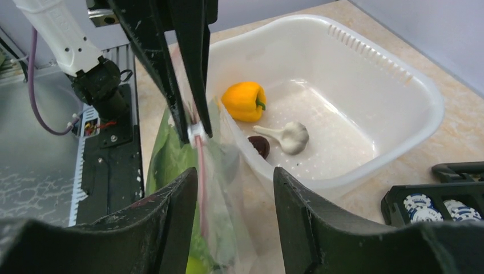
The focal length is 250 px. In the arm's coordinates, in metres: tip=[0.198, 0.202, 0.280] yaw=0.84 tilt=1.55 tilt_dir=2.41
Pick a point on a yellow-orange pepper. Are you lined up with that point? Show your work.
Yellow-orange pepper: at (244, 101)
Going straight down, the gripper lands at: (251, 268)
Offset right in the picture ~ -0.004 m
Offset up in the picture ~ 0.276 m
Picture right, in the arm's axes = (cos(yaw), sin(yaw)) = (cos(0.84), sin(0.84)) = (0.667, 0.745)
Picture up, in the arm's axes = (-sin(yaw), cos(yaw)) = (-0.745, 0.667)
Move = offset right * picture right + offset up * picture up = -0.004 * (0.667, 0.745) + 0.276 * (-0.745, 0.667) = (-0.208, 0.181) m
Goal = tip + move = (0.198, 0.202) + (-0.208, 0.181) = (-0.010, 0.383) m
Length of the move = sqrt((-0.208)**2 + 0.181**2) = 0.276 m
Lined up (within 0.02 m)? 0.276 >= 0.02, so no
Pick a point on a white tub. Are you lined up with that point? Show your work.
White tub: at (394, 74)
Going straight down, the gripper lands at: (251, 268)
Offset right in the picture ~ 0.231 m
Offset up in the picture ~ 0.235 m
Picture right, in the arm's axes = (cos(yaw), sin(yaw)) = (cos(0.84), sin(0.84)) = (0.667, 0.745)
Picture up, in the arm's axes = (-sin(yaw), cos(yaw)) = (-0.745, 0.667)
Move = offset right * picture right + offset up * picture up = 0.231 * (0.667, 0.745) + 0.235 * (-0.745, 0.667) = (-0.021, 0.329) m
Goal = tip + move = (0.198, 0.202) + (-0.021, 0.329) = (0.177, 0.531) m
Length of the move = sqrt((-0.021)**2 + 0.329**2) = 0.330 m
Lined up (within 0.02 m)? 0.330 >= 0.02, so no
